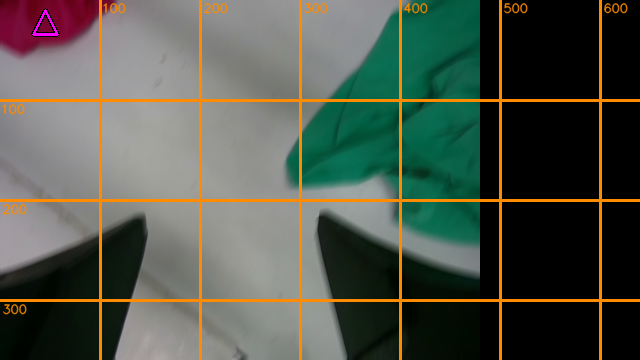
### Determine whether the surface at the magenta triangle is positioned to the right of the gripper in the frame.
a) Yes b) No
b

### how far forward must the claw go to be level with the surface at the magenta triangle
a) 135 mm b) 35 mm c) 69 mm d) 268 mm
d

